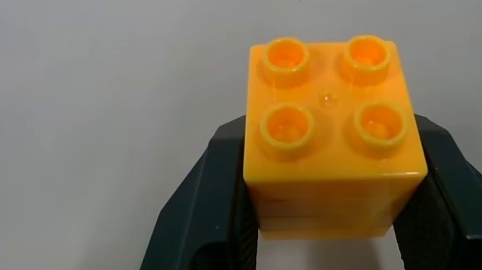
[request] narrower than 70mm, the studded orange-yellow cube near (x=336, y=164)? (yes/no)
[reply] Yes.
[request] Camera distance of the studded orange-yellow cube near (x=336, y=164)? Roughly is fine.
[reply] Approximately 66mm.
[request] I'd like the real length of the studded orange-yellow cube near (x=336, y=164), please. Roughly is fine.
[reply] Approximately 45mm.
